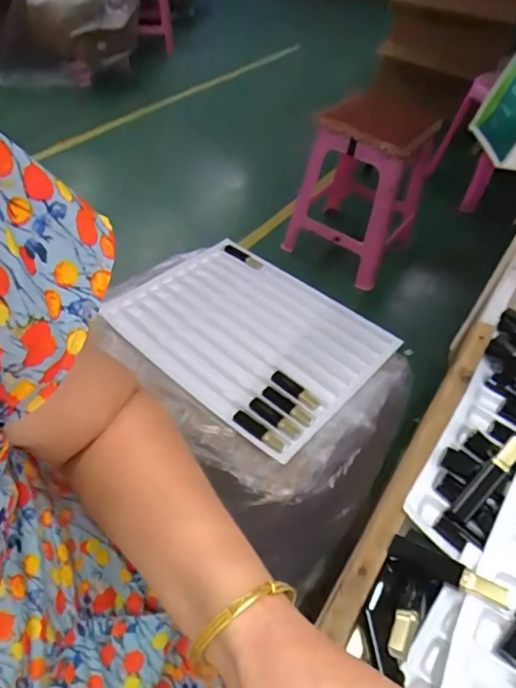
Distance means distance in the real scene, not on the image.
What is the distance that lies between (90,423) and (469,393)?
36.1cm

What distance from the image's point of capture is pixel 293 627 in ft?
0.714

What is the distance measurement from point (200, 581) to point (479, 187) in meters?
1.900

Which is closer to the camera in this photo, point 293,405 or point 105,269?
point 105,269

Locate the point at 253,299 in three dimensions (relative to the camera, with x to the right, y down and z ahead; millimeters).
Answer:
(-8, -81, 886)

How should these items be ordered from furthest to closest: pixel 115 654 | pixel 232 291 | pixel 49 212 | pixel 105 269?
pixel 232 291, pixel 115 654, pixel 105 269, pixel 49 212

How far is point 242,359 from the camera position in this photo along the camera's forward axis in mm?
778

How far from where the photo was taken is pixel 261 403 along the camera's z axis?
716mm

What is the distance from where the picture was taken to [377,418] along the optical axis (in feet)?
2.387

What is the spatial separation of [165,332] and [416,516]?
0.529m

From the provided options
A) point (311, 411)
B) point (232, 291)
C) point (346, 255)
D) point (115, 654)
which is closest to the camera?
point (115, 654)

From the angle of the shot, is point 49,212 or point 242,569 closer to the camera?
point 49,212

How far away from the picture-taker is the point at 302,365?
784 mm

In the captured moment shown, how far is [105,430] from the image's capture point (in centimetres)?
33.1

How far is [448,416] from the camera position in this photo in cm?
46.8

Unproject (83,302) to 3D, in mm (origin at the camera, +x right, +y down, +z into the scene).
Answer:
(-84, -20, 233)

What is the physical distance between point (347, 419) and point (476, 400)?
0.237 metres

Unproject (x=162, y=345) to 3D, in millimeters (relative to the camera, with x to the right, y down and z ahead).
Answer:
(-156, 3, 790)

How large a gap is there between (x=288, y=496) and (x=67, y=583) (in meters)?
0.334

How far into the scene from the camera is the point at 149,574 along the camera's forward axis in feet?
0.926

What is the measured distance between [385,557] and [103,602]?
0.719 feet

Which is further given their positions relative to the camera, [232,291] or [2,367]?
[232,291]

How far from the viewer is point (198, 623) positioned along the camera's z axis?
0.247 meters
